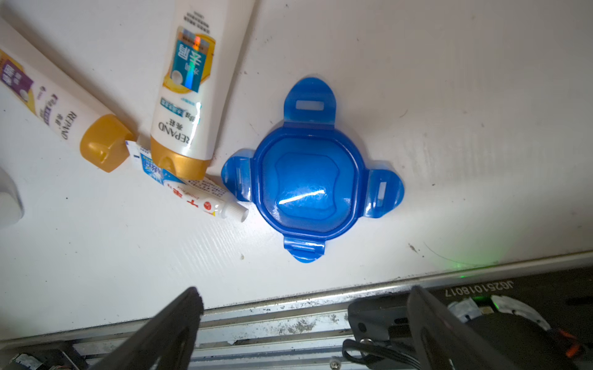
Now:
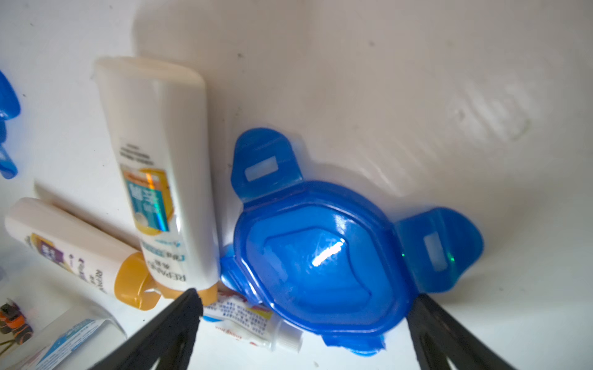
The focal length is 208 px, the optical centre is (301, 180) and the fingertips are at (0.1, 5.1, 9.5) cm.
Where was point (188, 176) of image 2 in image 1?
[226, 57]
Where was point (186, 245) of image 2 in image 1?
[204, 115]
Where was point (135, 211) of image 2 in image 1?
[174, 68]
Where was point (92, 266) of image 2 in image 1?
[66, 106]
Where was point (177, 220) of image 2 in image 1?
[207, 86]
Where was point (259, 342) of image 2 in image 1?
[215, 202]
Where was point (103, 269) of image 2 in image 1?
[79, 114]
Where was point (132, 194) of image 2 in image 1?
[179, 53]
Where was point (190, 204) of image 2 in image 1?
[220, 81]
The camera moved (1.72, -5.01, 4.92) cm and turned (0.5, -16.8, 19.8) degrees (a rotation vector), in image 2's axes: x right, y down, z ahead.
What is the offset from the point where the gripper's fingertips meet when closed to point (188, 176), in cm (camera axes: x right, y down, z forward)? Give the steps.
Same point in image 1: (226, 57)
Lens distortion: small, but non-square pixels can throw off triangulation
Estimated depth ≈ 8.6 cm
Right of the camera = (x - centre x) × depth / focal length = (188 - 301) × 8.6 / 208 = -4.7 cm
Down from the camera = (y - centre y) × depth / focal length = (176 - 180) × 8.6 / 208 = -0.2 cm
From the fingertips = (right, down, depth) - fingertips = (-4.7, -0.2, 8.6) - (0.1, 5.1, 9.5) = (-4.8, -5.3, -0.9) cm
Would closing now pinch that exact spot? no
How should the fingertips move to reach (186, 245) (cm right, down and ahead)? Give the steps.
Same point in image 1: (204, 115)
Lens distortion: small, but non-square pixels can throw off triangulation
Estimated depth ≈ 9.6 cm
Right of the camera ≈ -5.3 cm
Down from the camera ≈ 2.8 cm
From the fingertips = (right, down, depth) - fingertips = (-5.3, 2.8, 9.6) - (0.1, 5.1, 9.5) = (-5.4, -2.3, 0.1) cm
Would closing now pinch that exact spot? no
